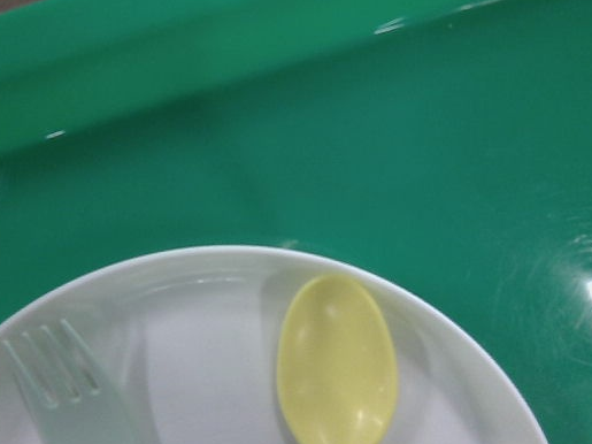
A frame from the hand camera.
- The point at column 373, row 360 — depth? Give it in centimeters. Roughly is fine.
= 15
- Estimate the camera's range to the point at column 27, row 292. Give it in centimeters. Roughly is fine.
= 16
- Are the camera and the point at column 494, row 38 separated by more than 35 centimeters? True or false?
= False
